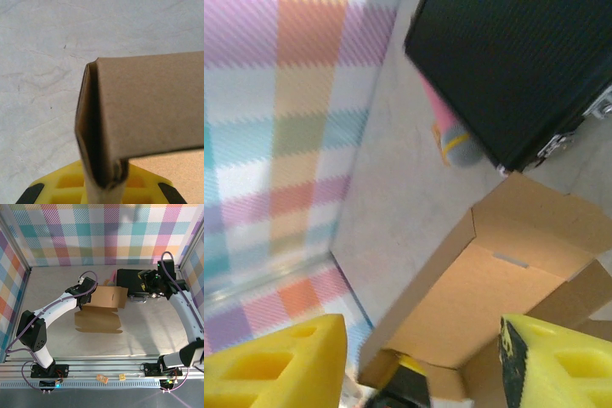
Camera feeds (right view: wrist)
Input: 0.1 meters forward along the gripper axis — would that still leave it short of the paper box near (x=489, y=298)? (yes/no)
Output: yes
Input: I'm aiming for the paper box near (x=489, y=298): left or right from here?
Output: right
